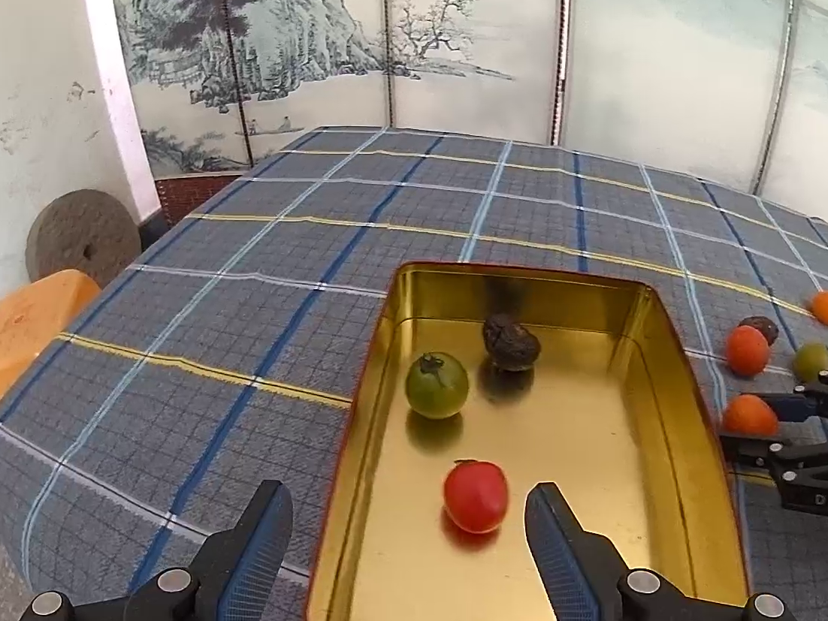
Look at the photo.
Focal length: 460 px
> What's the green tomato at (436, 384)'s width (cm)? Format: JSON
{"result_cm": 3.5}
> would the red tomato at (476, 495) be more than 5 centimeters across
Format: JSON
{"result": false}
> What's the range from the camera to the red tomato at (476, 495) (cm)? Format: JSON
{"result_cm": 19.8}
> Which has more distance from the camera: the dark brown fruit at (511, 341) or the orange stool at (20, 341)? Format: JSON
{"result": "orange stool"}
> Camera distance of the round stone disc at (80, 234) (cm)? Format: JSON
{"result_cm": 122.3}
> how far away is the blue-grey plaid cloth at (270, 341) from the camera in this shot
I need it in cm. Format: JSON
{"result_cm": 31.7}
